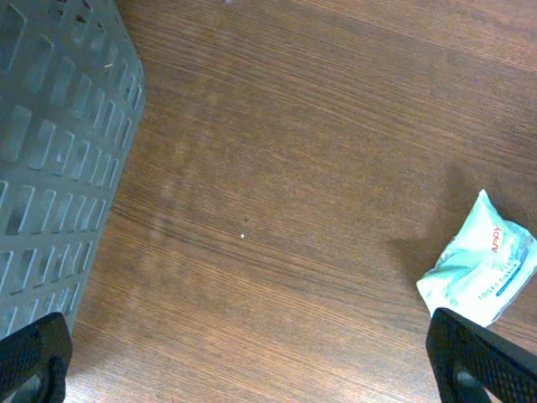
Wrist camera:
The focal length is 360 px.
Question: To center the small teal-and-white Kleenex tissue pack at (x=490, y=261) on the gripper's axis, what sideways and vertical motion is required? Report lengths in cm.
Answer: right 20.2cm and down 10.7cm

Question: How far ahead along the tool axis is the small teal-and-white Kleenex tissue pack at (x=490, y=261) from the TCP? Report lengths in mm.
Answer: 182mm

